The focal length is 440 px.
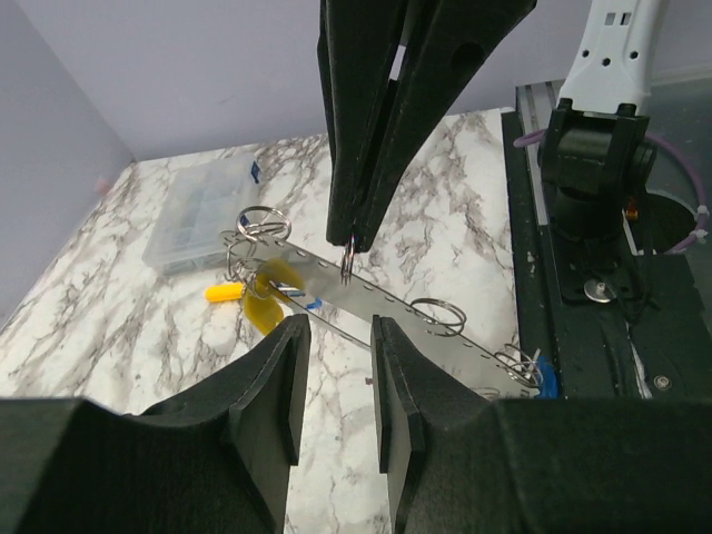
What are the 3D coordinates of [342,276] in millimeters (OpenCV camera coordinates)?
(-7, 2, 174)

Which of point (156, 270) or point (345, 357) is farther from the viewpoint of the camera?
point (156, 270)

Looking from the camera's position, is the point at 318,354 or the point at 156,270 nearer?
the point at 318,354

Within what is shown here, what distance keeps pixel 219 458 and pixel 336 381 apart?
14.74 inches

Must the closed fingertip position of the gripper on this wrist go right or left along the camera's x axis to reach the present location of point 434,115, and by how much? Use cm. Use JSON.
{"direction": "right", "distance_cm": 2.7}

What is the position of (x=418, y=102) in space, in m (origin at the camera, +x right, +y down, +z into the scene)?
(0.016, -0.046, 0.119)

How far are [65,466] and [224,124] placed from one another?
84.7 centimetres

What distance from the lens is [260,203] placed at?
661mm

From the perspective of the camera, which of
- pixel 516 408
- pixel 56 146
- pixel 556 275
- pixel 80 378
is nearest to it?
pixel 516 408

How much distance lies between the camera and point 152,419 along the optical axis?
6.4 centimetres

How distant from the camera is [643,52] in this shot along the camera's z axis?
33.1 centimetres

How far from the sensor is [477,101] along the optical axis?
69.5 centimetres

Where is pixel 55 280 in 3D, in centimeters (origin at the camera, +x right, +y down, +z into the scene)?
(-47.3, 1.3, 67.0)

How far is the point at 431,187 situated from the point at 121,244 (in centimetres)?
48.8

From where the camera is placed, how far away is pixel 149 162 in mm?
845

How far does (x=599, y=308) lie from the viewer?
0.405 meters

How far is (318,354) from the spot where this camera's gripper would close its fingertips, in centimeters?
31.7

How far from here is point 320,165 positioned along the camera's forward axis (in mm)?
684

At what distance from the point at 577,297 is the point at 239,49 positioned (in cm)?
61.4

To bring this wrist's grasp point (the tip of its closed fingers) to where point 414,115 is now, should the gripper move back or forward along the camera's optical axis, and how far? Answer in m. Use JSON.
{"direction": "back", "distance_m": 0.028}

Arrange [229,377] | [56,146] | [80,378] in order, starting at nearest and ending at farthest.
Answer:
[229,377] < [80,378] < [56,146]

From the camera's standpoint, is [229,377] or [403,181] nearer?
[229,377]

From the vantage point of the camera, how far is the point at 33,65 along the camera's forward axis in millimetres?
702

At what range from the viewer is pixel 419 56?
10.9 cm

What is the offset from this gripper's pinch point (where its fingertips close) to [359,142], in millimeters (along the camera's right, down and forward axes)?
(7, -57, -20)

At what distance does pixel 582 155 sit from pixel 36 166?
2.592ft

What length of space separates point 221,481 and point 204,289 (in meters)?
0.533
